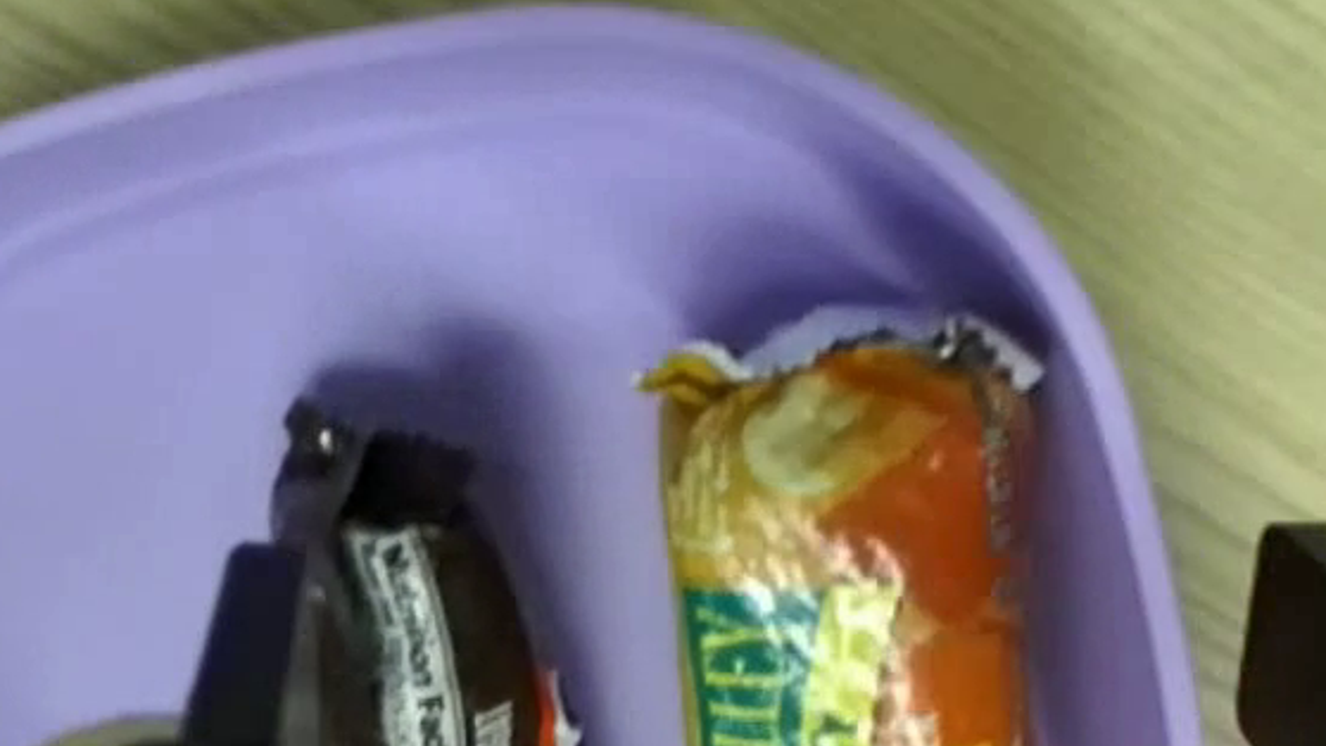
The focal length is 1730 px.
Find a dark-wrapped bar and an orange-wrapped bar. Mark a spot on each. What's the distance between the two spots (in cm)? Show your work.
Dark-wrapped bar: at (440, 687), depth ~ 20.5 cm
Orange-wrapped bar: at (854, 687), depth ~ 19.4 cm
Offset across the image ~ 4.6 cm
Depth offset = 20.5 - 19.4 = 1.1 cm
Distance = sqrt(offset across the image**2 + depth offset**2) = sqrt(4.6**2 + 1.1**2) = 4.7 cm
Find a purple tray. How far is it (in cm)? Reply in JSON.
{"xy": [62, 381], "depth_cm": 23.5}
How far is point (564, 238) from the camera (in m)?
0.212
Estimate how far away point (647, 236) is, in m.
0.210
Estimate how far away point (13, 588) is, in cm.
25.0
